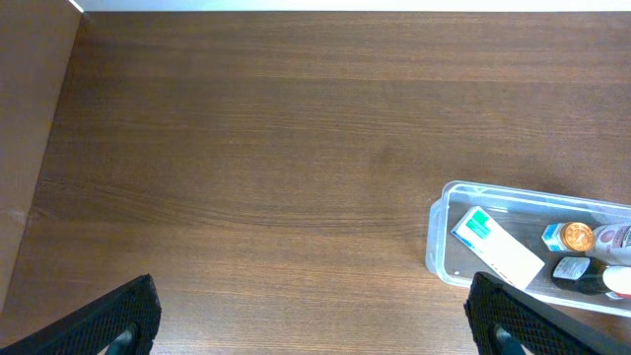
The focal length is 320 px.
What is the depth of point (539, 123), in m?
0.535
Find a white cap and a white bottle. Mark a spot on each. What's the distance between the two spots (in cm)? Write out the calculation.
White cap: at (614, 271), depth ~ 37.4 cm
White bottle: at (612, 249), depth ~ 40.6 cm
Gap in the image plane ~ 3.3 cm
Depth gap = 40.6 - 37.4 = 3.2 cm
Distance = sqrt(gap in the image plane**2 + depth gap**2) = sqrt(3.3**2 + 3.2**2) = 4.6 cm
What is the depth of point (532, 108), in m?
0.542
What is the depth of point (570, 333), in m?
0.060
